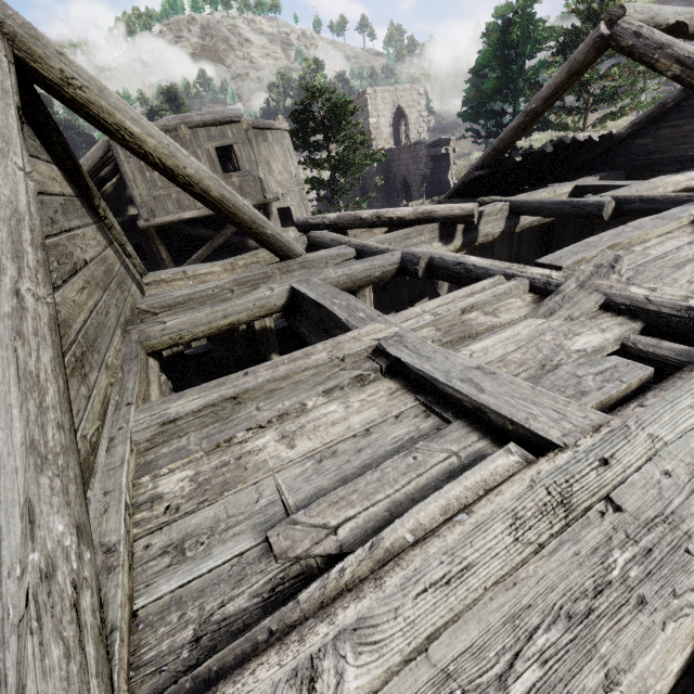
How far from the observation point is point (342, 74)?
69750mm

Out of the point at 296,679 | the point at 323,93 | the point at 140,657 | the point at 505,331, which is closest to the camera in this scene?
the point at 296,679

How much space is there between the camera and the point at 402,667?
1161mm

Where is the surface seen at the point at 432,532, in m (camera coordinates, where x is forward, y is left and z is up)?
(1.53, -0.38, -0.82)

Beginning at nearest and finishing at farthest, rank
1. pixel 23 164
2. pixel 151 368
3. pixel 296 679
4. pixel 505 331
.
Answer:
pixel 296 679
pixel 23 164
pixel 505 331
pixel 151 368

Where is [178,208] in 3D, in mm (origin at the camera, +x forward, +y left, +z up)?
(13055, 6344, 5201)

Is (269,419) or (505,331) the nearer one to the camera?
(269,419)

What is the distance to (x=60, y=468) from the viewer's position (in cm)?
134

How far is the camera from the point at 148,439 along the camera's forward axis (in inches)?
101

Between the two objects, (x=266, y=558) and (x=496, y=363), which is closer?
(x=266, y=558)

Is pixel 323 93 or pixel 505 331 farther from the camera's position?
pixel 323 93

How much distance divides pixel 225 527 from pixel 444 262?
446cm

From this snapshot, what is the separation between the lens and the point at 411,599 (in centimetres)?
127

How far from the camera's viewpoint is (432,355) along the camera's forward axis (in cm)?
289

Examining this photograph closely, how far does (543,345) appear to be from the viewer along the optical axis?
116 inches

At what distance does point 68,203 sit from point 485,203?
929 cm

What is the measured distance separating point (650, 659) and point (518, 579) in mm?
377

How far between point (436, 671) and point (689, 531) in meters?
1.11

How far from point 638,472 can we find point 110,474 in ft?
9.44

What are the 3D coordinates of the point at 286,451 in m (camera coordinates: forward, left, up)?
(2.35, 0.41, -0.71)

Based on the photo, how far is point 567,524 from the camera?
4.83ft

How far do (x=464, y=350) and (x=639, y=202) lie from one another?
6638mm

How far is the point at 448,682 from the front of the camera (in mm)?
1075
